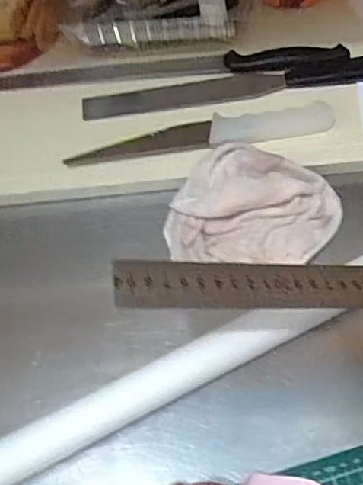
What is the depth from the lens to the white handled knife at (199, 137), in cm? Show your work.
Edge pixels: (69, 158), (336, 120)
Actual size across the line of sight ≈ 25.2 cm
Apparent size = √((336 - 69)² + (158 - 120)²) = 270 px
Focal length ≈ 540 px
Depth = focal length × actual size / apparent size = 540 × 25.2 / 270 = 50.4 cm
